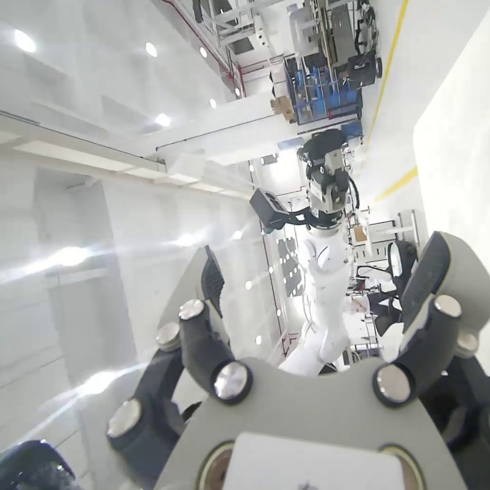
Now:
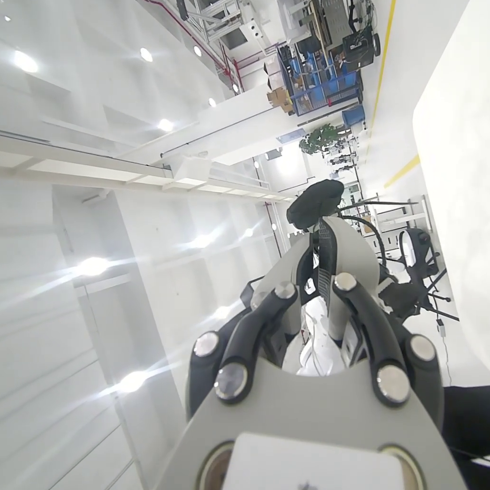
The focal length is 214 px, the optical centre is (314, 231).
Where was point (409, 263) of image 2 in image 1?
[396, 273]
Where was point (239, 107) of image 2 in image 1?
[241, 110]
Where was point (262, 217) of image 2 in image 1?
[252, 221]
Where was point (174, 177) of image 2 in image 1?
[167, 172]
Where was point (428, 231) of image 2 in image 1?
[415, 244]
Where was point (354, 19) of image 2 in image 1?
[359, 42]
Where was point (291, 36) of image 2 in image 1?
[299, 50]
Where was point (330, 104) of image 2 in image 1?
[330, 117]
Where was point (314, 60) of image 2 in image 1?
[319, 74]
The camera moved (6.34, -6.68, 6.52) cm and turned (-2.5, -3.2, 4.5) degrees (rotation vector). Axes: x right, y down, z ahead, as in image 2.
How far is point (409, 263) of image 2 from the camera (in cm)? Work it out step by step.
Match in image 1: (396, 273)
Lens distortion: small
Corrected for the turn = (396, 273) rotated by (2.5, 3.2, -4.5) degrees = (412, 257)
Disparity in y = 257 - 263 = -6 px, too small to triangulate
Estimated depth: about 293.7 cm
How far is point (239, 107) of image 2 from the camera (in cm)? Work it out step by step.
Match in image 1: (241, 110)
Lens distortion: small
Corrected for the turn = (241, 110) rotated by (2.5, 3.2, -4.5) degrees = (243, 106)
Disparity in x = 243 - 239 = 4 px, too small to triangulate
Estimated depth: about 600.9 cm
